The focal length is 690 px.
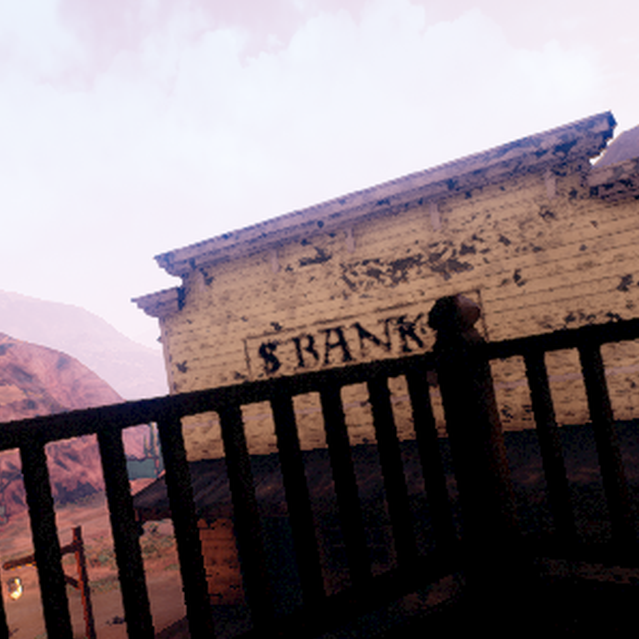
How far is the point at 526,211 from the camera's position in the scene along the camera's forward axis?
1193 centimetres

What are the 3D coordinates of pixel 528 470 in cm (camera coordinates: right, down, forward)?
(297, 220, 1027)

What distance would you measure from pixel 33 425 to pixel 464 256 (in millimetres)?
11396

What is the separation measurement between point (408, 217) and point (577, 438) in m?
4.73

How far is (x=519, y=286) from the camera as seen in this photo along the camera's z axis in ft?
39.3

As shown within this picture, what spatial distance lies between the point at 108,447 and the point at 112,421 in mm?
68

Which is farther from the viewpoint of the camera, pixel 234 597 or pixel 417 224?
pixel 234 597

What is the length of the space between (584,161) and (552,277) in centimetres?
185

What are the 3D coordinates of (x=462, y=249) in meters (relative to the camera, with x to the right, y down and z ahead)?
(2.43, -1.20, 12.42)

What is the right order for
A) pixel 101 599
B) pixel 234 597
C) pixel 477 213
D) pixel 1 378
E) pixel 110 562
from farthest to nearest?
pixel 1 378, pixel 110 562, pixel 101 599, pixel 234 597, pixel 477 213

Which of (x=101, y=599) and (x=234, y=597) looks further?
(x=101, y=599)

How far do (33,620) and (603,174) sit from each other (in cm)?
1821

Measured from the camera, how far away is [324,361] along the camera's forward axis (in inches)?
538

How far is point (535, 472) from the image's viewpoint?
1015 cm

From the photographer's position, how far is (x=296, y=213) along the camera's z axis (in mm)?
13465

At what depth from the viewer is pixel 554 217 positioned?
11.7 meters

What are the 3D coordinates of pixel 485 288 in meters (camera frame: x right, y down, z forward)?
(2.79, -0.51, 12.24)

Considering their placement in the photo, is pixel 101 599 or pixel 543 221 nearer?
pixel 543 221

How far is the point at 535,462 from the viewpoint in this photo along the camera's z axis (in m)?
10.5

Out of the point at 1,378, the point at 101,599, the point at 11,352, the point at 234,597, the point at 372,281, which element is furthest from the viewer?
the point at 11,352

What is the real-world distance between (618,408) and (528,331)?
180 cm

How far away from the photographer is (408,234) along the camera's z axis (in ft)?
42.2

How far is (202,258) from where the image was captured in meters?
14.8
